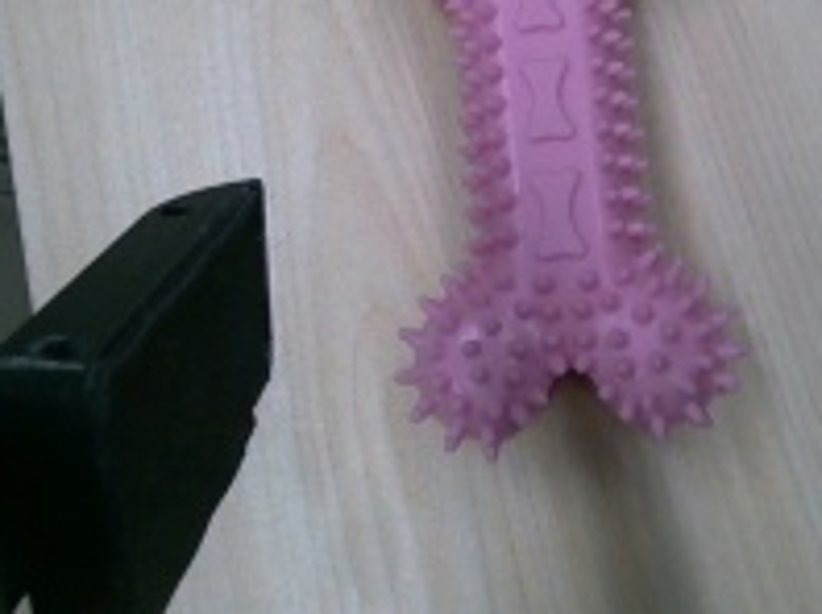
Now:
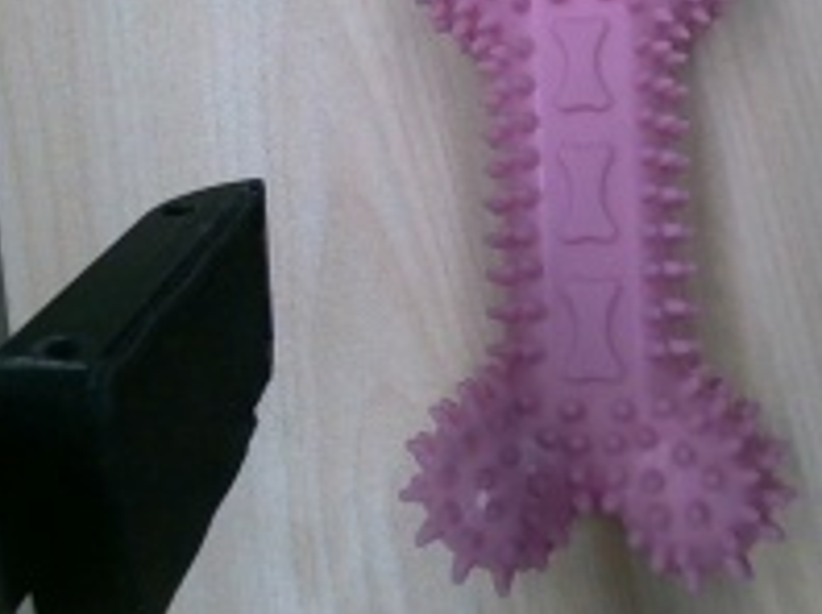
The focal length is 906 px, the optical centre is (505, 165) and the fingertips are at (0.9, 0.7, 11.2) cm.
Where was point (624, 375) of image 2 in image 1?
[588, 251]
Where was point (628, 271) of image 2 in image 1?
[586, 162]
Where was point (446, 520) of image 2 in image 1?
[437, 392]
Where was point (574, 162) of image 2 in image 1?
[534, 73]
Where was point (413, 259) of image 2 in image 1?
[397, 190]
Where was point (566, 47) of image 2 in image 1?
out of view
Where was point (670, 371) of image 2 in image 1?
[628, 247]
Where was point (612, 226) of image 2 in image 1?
[570, 125]
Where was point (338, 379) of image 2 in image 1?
[334, 304]
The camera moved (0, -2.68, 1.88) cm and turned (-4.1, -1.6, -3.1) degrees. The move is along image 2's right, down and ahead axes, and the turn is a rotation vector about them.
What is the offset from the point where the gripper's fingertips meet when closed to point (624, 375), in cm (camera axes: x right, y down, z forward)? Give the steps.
In image 1: (588, 251)
Lens distortion: small
Corrected for the turn = (588, 251) rotated by (4.1, 1.6, 3.1) degrees = (610, 191)
Disparity in y = 191 - 375 = -184 px
Pixels from centre = 191 - 165 = 26 px
Depth = (focal length * move down - pixels from centre * move ahead) / disparity = (906 * (-2.68) - 26 * 1.88) / (-184) = (-2428.08 - 48.88) / (-184) = -2476.96 / (-184) = 13.5 cm
Right of the camera = (x - centre x) * depth / focal length = (624 - 505) * 13.5 / 906 = 1.8 cm
Down from the camera = (y - centre y) * depth / focal length = (375 - 165) * 13.5 / 906 = 3.1 cm
From the fingertips = (right, down, depth) - fingertips = (1.8, 3.1, 13.5) - (0.9, 0.7, 11.2) = (0.9, 2.4, 2.3) cm
Would the fingertips close on that exact spot? no
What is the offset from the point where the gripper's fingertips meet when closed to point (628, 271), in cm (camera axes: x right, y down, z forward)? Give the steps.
In image 1: (586, 162)
Lens distortion: small
Corrected for the turn = (586, 162) rotated by (4.1, 1.6, 3.1) degrees = (614, 102)
Disparity in y = 102 - 271 = -169 px
Pixels from centre = 102 - 165 = -63 px
Depth = (focal length * move down - pixels from centre * move ahead) / disparity = (906 * (-2.68) - (-63) * 1.88) / (-169) = (-2428.08 - (-118.44)) / (-169) = -2309.64 / (-169) = 13.7 cm
Right of the camera = (x - centre x) * depth / focal length = (628 - 505) * 13.7 / 906 = 1.9 cm
Down from the camera = (y - centre y) * depth / focal length = (271 - 165) * 13.7 / 906 = 1.6 cm
From the fingertips = (right, down, depth) - fingertips = (1.9, 1.6, 13.7) - (0.9, 0.7, 11.2) = (1.0, 0.9, 2.5) cm
Would the fingertips close on that exact spot? no
